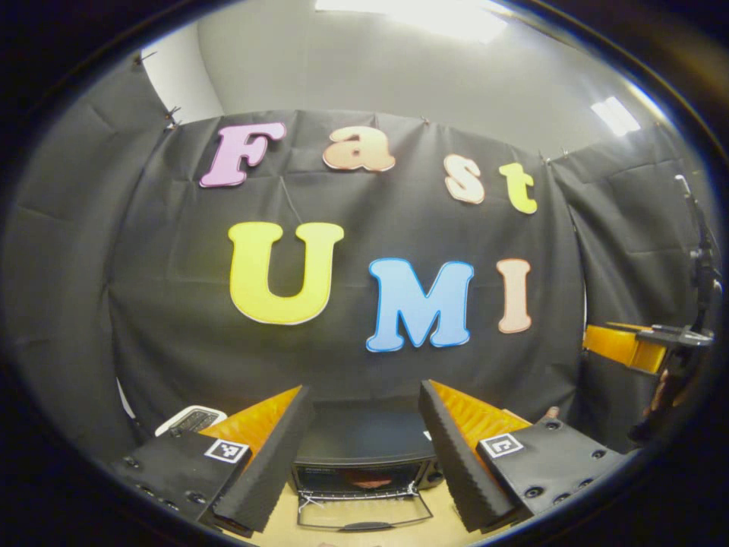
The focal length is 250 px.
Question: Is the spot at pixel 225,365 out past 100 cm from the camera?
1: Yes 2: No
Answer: 2

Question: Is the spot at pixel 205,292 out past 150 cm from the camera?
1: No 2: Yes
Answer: 1

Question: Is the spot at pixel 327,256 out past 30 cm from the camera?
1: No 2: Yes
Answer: 2

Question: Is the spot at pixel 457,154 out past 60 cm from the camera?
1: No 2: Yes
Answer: 2

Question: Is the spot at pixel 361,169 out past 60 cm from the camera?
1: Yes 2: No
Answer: 1

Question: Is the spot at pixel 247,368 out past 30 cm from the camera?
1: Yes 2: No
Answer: 1

